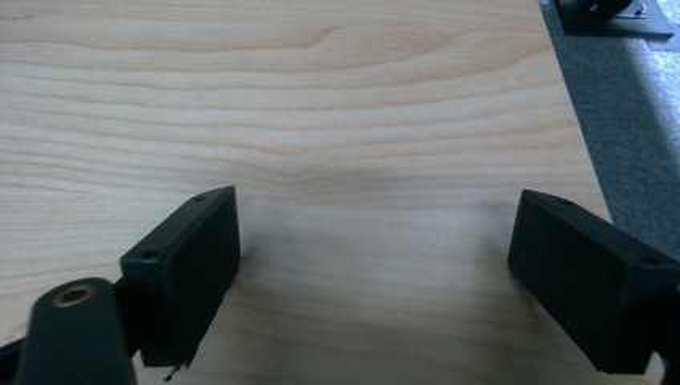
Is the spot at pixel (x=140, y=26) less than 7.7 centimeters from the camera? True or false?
False.
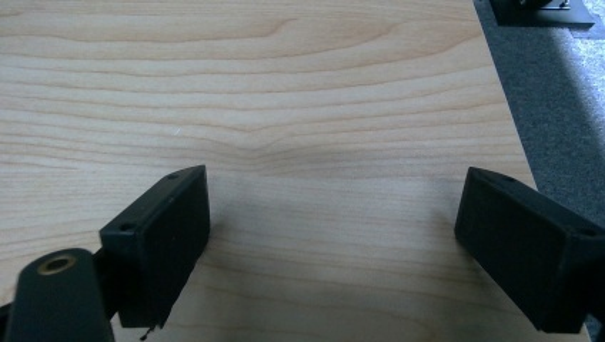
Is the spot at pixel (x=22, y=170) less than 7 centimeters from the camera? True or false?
False.
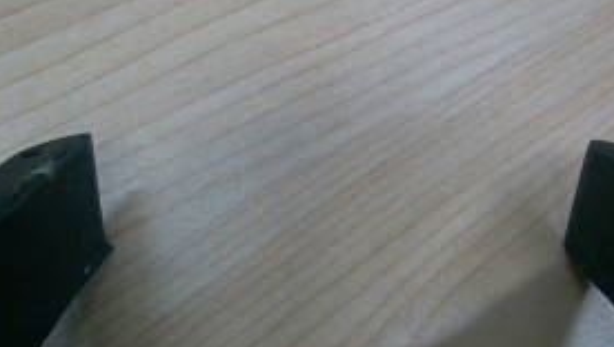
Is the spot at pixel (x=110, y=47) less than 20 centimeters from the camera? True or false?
True.
